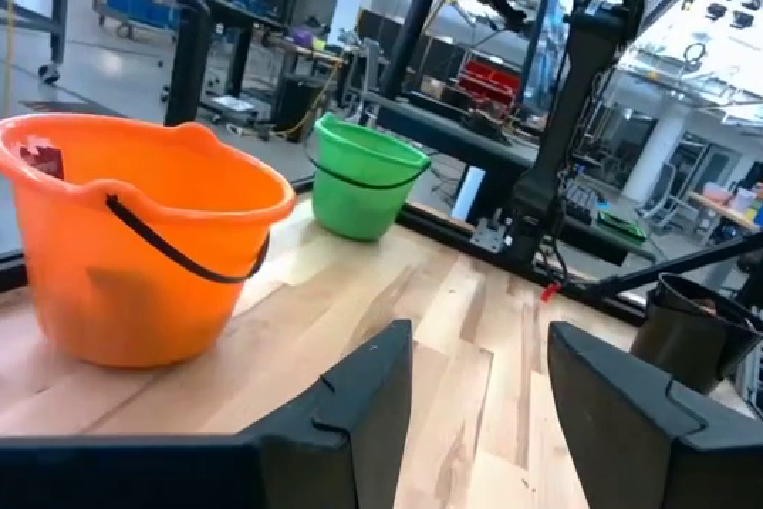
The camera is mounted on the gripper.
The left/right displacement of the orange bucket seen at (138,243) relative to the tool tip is 172 mm left.
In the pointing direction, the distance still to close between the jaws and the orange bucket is 135 mm.
